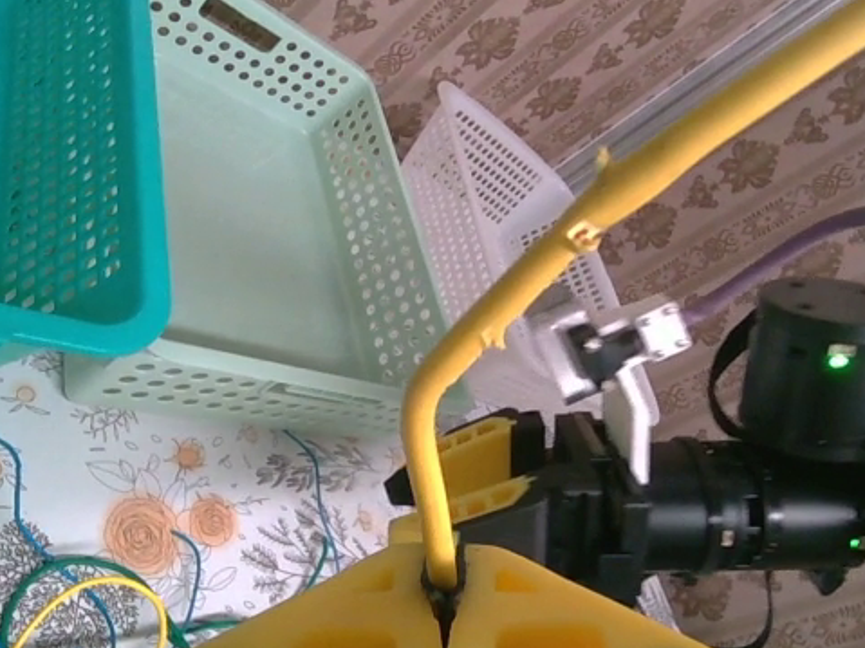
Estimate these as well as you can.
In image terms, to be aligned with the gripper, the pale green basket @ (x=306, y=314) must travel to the right.
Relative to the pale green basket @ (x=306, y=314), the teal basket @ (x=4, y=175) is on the left in the image.
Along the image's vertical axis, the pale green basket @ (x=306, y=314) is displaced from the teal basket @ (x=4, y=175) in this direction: down.
